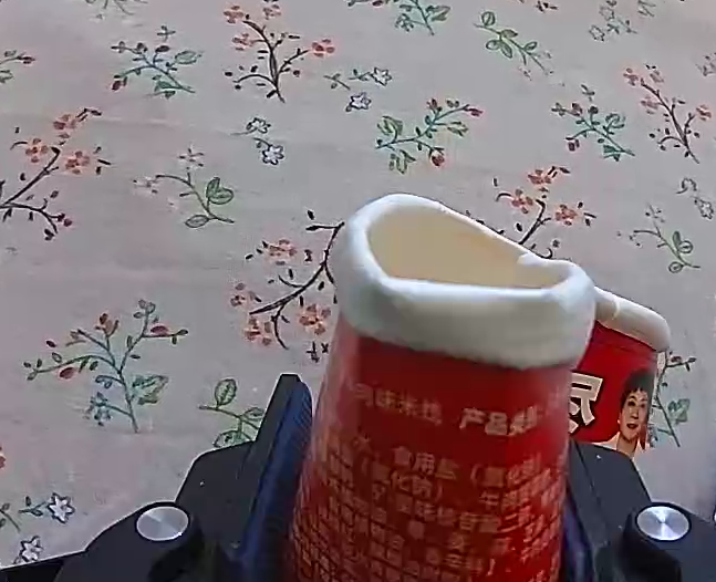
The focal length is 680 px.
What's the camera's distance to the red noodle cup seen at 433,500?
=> Close to 2.9 in.
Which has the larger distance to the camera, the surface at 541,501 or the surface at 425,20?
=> It would be the surface at 425,20.
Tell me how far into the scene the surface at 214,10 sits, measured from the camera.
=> The surface at 214,10 sits about 11.5 in away.
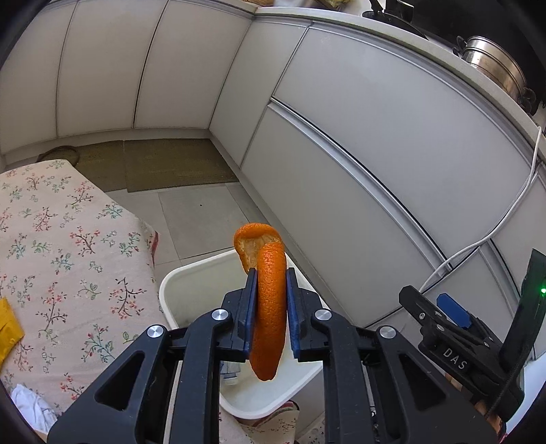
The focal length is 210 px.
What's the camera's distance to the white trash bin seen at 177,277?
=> Close to 10.1 in.
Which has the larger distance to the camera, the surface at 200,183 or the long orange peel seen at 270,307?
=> It would be the surface at 200,183.
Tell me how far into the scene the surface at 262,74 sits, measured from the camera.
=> The surface at 262,74 sits about 25.1 in away.
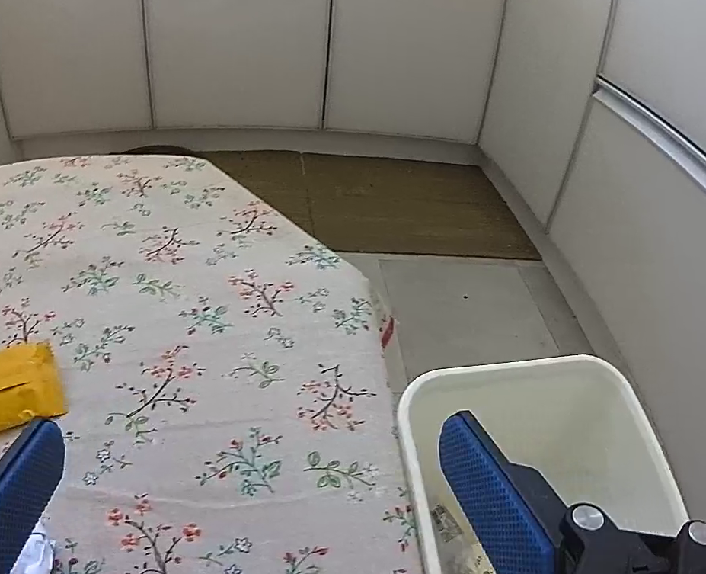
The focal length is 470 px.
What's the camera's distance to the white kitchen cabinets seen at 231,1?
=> Close to 32.6 in.
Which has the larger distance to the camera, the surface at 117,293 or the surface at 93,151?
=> It would be the surface at 93,151.
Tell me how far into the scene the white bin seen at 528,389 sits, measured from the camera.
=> The white bin seen at 528,389 sits about 14.5 in away.
